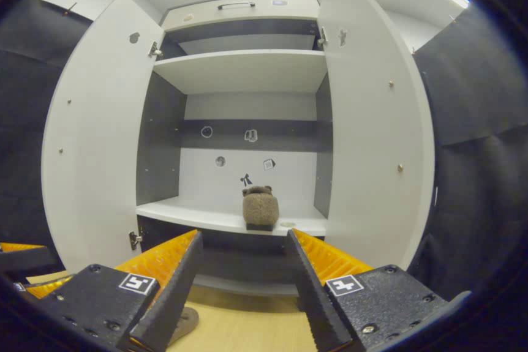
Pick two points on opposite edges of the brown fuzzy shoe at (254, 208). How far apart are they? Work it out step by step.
Real span ≈ 6.6 cm
Endpoints: (242, 208), (279, 208)
Span in pixels = 279 - 242 = 37 px
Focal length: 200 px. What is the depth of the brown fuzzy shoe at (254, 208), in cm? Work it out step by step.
Depth = focal length × real span / span in pixels = 200 × 6.6 / 37 = 35.7 cm
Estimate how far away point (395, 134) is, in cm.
15.5
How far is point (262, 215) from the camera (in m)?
0.33
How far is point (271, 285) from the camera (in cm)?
37.7
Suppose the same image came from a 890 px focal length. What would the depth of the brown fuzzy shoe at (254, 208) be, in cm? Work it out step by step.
Depth = focal length × real span / span in pixels = 890 × 6.6 / 37 = 158.8 cm
